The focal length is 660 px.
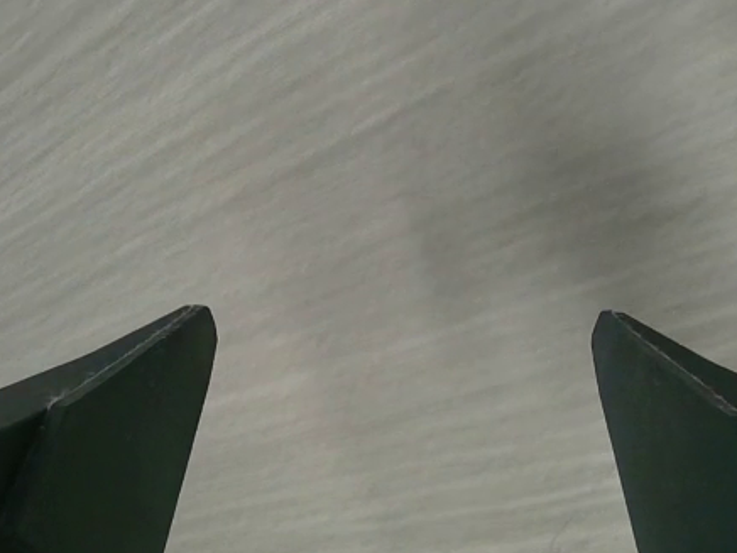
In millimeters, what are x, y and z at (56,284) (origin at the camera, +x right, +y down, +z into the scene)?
(-159, 4, 348)

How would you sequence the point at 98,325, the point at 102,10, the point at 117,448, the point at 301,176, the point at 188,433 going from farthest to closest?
1. the point at 98,325
2. the point at 102,10
3. the point at 301,176
4. the point at 188,433
5. the point at 117,448

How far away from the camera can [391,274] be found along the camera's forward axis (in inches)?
10.12

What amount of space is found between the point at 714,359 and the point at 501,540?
0.347 feet

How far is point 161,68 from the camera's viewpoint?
29.5cm

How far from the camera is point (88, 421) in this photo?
0.10 m

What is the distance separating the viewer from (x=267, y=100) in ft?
0.89

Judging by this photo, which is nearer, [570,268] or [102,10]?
[570,268]

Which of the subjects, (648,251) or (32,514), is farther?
(648,251)

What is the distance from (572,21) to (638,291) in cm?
9.2

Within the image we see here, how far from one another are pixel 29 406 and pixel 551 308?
0.18 metres

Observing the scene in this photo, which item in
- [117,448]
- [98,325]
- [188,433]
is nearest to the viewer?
[117,448]

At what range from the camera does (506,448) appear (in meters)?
0.25

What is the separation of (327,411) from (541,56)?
164 millimetres

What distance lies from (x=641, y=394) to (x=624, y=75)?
0.422 feet

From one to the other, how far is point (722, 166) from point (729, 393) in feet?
0.42

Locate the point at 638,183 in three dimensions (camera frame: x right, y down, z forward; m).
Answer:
(0.088, -0.030, 0.209)

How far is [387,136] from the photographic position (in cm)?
24.9

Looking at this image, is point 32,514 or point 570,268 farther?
point 570,268

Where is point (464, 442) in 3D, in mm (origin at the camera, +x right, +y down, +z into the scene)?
(37, 63, 254)

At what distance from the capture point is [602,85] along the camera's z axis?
0.688 ft

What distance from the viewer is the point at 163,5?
289 millimetres

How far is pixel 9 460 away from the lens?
0.264 ft
